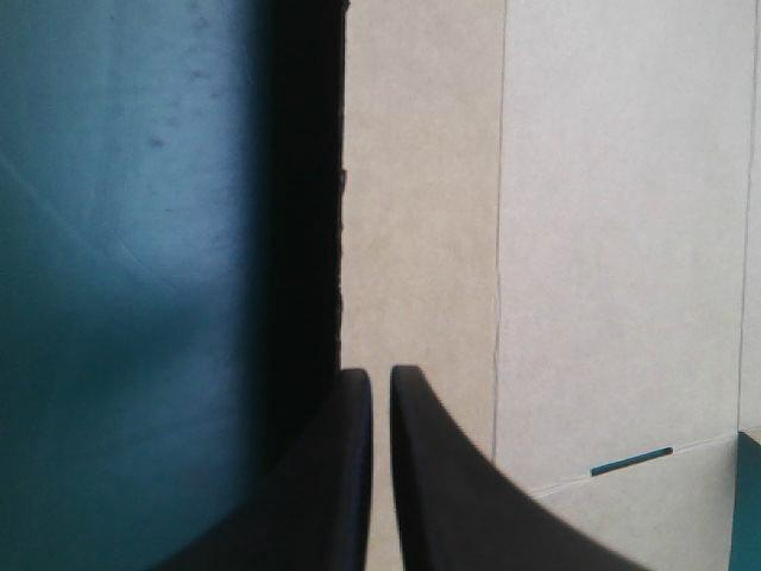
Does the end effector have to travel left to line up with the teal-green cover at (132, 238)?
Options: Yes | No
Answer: Yes
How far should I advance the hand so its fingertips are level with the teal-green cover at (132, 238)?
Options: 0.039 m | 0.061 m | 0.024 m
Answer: 0.061 m
